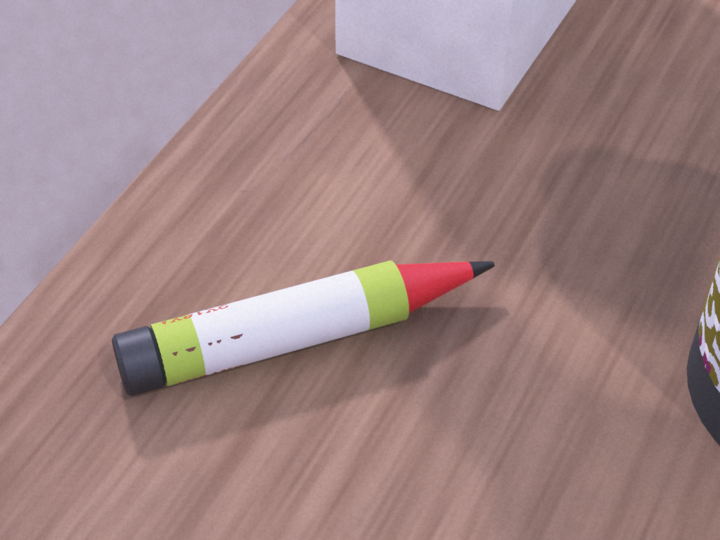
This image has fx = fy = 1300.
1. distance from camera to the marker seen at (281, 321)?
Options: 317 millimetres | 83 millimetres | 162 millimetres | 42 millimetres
317 millimetres
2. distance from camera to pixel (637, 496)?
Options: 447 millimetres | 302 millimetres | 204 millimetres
302 millimetres
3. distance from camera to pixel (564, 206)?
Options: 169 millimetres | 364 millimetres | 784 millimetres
364 millimetres
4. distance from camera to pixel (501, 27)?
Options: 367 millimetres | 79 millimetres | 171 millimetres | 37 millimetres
367 millimetres
